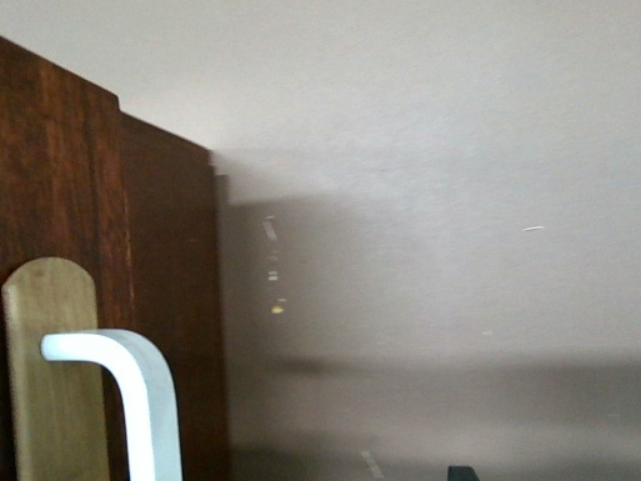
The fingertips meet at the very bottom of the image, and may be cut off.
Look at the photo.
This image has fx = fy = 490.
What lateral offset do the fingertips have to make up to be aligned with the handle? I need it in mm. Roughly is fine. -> Left: 45 millimetres.
